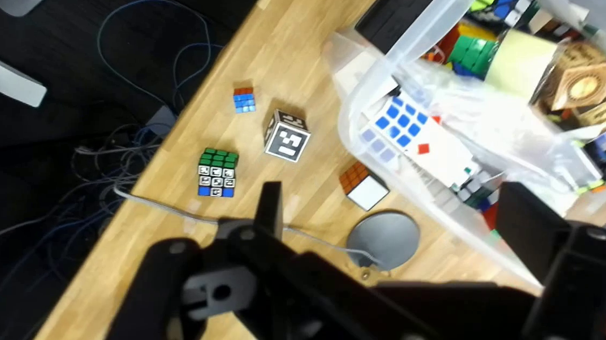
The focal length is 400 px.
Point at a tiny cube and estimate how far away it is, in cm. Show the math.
Location: (364, 185)
Endpoints: (347, 170), (378, 201)
Span in the image = sqrt((378 - 347)**2 + (201 - 170)**2) = 44 px
True span ~ 7.5 cm
Depth = focal length * true span / span in the image = 400 * 7.5 / 44 = 68.2 cm
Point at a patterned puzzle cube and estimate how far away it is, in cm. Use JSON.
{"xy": [244, 97], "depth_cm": 58.5}
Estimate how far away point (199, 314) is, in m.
0.110
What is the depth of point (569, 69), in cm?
46.8
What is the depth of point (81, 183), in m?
1.377
